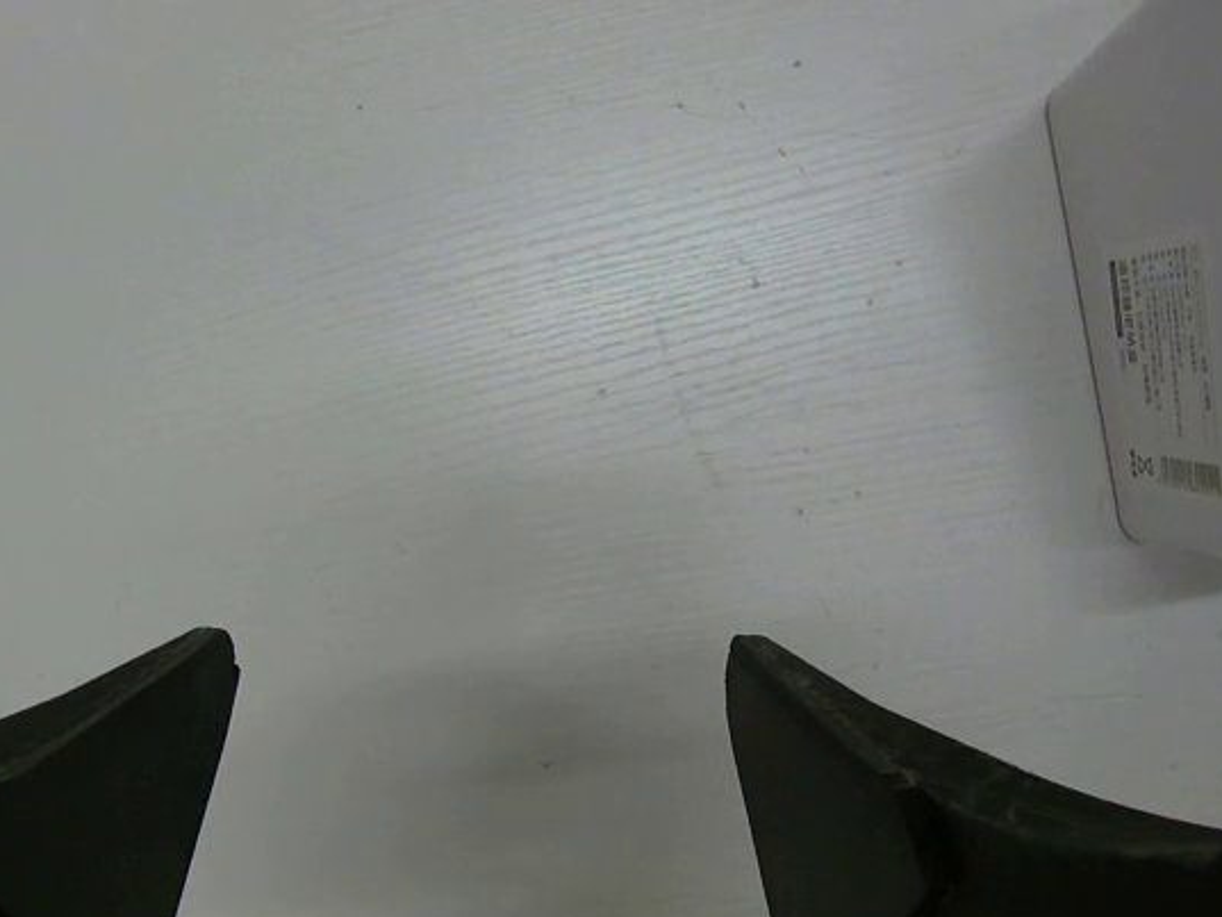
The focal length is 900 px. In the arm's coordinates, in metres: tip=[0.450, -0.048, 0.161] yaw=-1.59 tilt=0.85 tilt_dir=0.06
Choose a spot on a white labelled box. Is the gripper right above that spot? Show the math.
White labelled box: pixel (1161, 296)
Spot straight below the gripper: (540, 588)
Offset right in the image ≈ 0.165 m
Offset up in the image ≈ 0.079 m
Image right, in the arm's axes = (cos(yaw), sin(yaw)) = (cos(-1.59), sin(-1.59)) = (-0.019, -1.000)
Image up, in the arm's axes = (-sin(yaw), cos(yaw)) = (1.000, -0.019)
Move = offset right × image right + offset up × image up = 0.165 × (-0.019, -1.000) + 0.079 × (1.000, -0.019) = (0.076, -0.167) m
Target = tip + move = (0.450, -0.048) + (0.076, -0.167) = (0.526, -0.215) m
Distance to move = √(0.076² + (-0.167)²) = 0.183 m
Lined up (within 0.02 m)? 0.183 ≥ 0.02, so no
